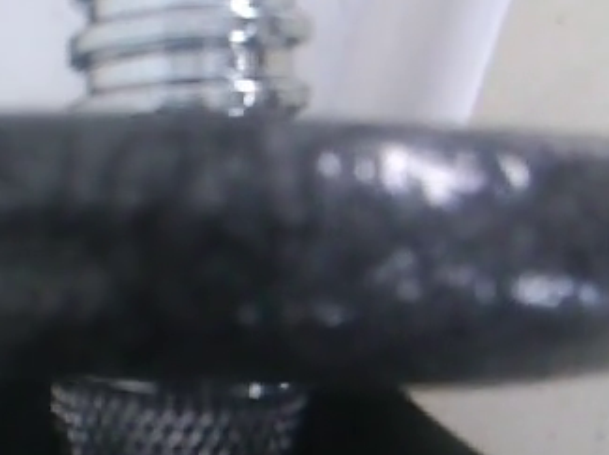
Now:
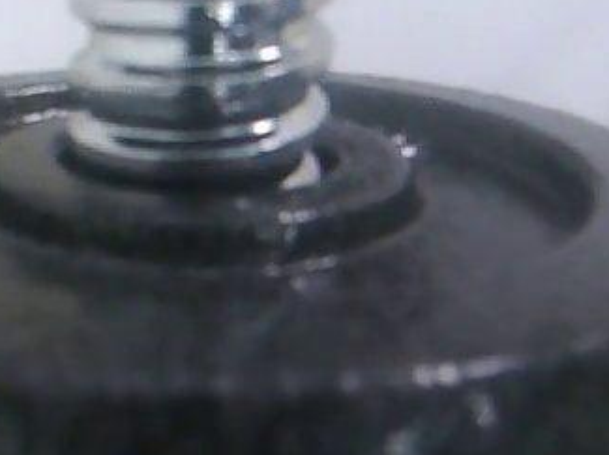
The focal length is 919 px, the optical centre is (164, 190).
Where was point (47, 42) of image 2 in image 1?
out of view
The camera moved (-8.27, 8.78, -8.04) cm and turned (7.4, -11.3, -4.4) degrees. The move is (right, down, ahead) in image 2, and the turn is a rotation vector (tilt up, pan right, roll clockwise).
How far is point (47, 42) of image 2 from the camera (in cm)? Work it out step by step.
Same point in image 1: out of view, so can't triangulate
Estimated depth ≈ 28.1 cm
